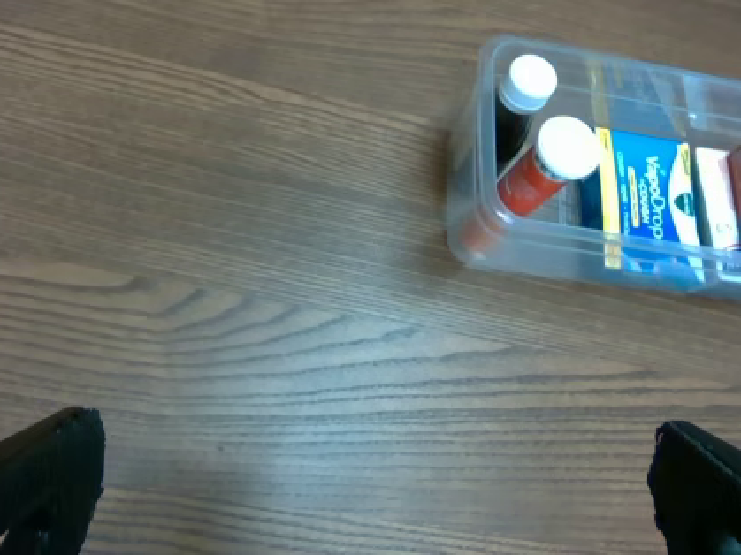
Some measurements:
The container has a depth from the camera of 39.9 cm.
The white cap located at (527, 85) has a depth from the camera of 32.9 cm.
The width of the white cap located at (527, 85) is 2.7 cm.
